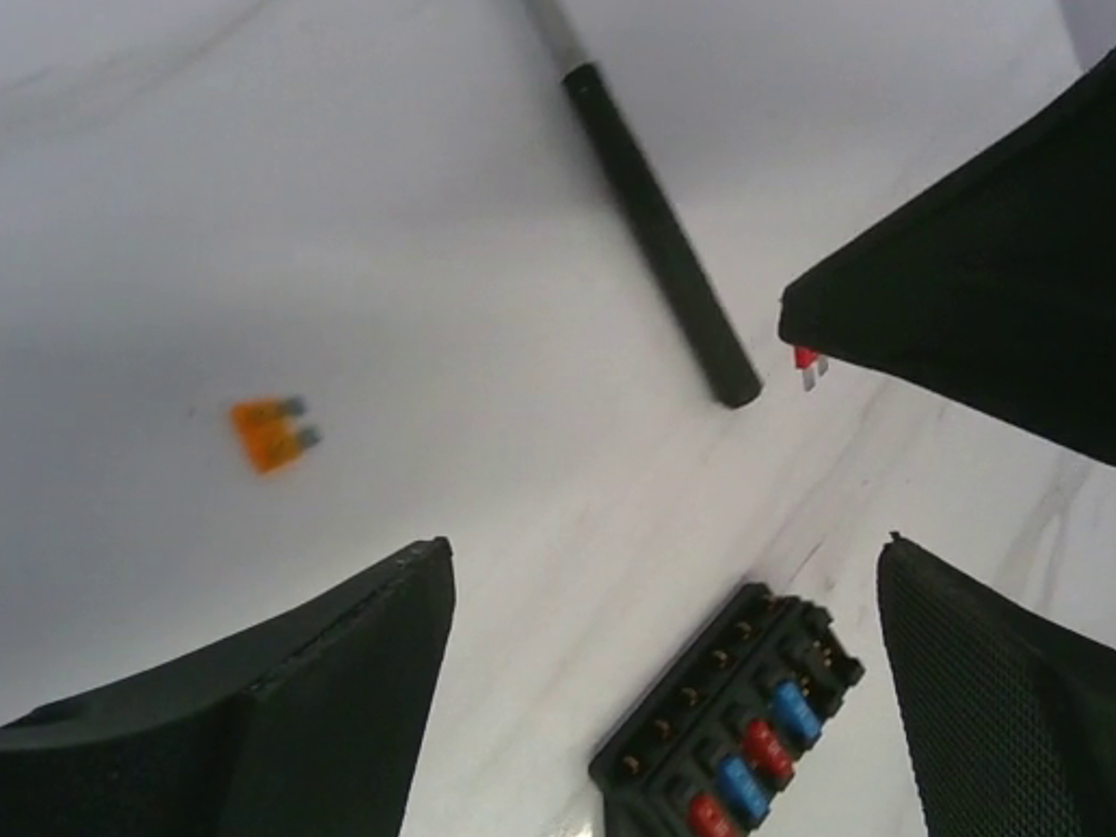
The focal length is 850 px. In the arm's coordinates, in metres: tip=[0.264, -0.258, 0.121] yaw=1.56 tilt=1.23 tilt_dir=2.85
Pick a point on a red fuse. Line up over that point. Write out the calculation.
Red fuse: pixel (710, 822)
Spot straight below the gripper: (394, 595)
Gap right in the image ≈ 0.084 m
Gap up in the image ≈ -0.063 m
Image right, in the arm's axes = (cos(yaw), sin(yaw)) = (cos(1.56), sin(1.56)) = (0.011, 1.000)
Image up, in the arm's axes = (-sin(yaw), cos(yaw)) = (-1.000, 0.011)
Move = gap right * image right + gap up * image up = 0.084 * (0.011, 1.000) + (-0.063) * (-1.000, 0.011) = (0.064, 0.083) m
Target = tip + move = (0.264, -0.258) + (0.064, 0.083) = (0.328, -0.175) m
Distance to move = sqrt(0.064^2 + 0.083^2) = 0.105 m
Lined up already (within 0.02 m)? 0.105 >= 0.02, so no
